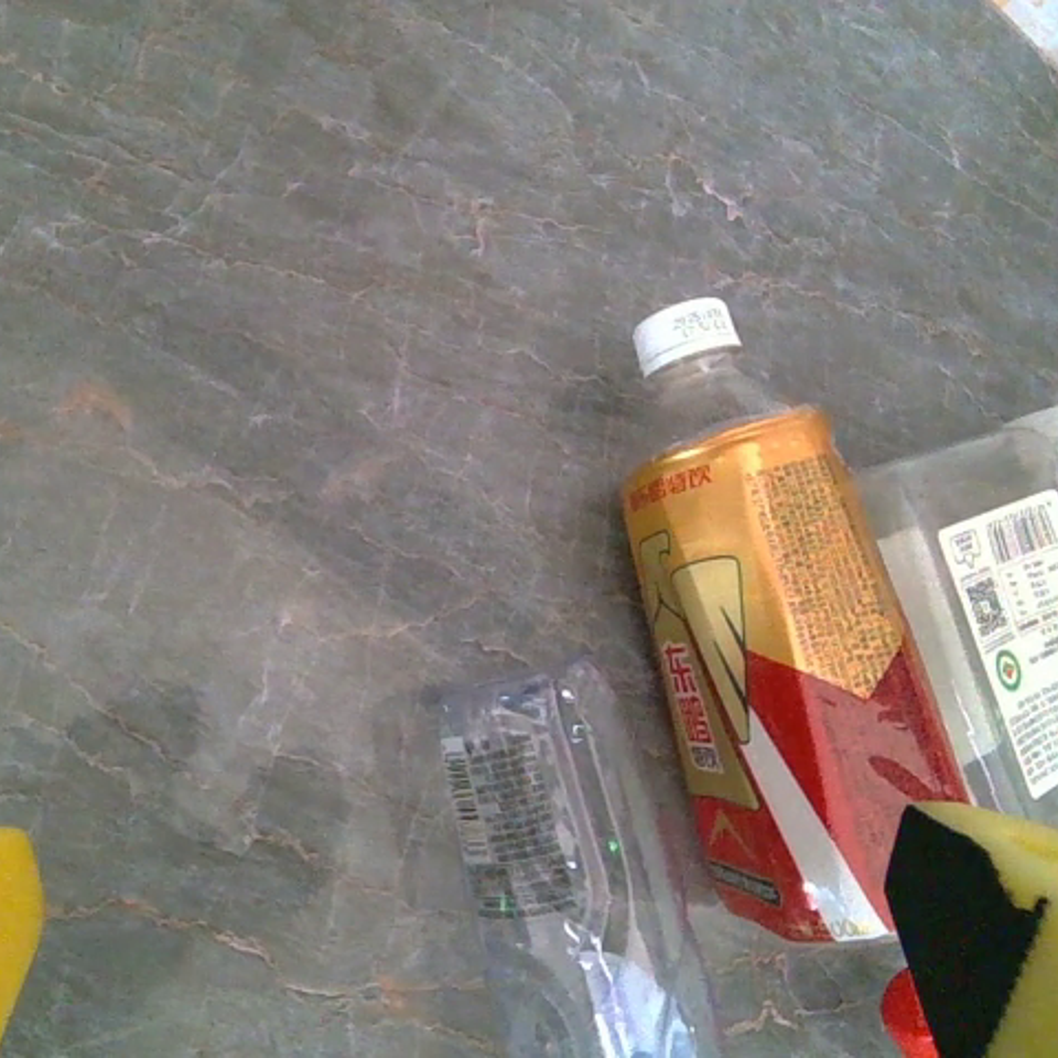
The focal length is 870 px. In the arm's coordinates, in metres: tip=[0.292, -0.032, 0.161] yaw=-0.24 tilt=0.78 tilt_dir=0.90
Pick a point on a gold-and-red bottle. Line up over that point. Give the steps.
Gold-and-red bottle: pixel (776, 640)
Where the gripper would land: (251, 788)
Error right in the picture ≈ 0.125 m
Error up in the picture ≈ 0.037 m
Picture right, in the arm's axes = (cos(yaw), sin(yaw)) = (cos(-0.24), sin(-0.24)) = (0.971, -0.238)
Picture up, in the arm's axes = (-sin(yaw), cos(yaw)) = (0.238, 0.971)
Move = error right * picture right + error up * picture up = 0.125 * (0.971, -0.238) + 0.037 * (0.238, 0.971) = (0.130, 0.006) m
New position = tip + move = (0.292, -0.032) + (0.130, 0.006) = (0.422, -0.026) m
Length of the move = sqrt(0.130^2 + 0.006^2) = 0.130 m
Lined up to begin with (within 0.02 m)? 0.130 >= 0.02, so no
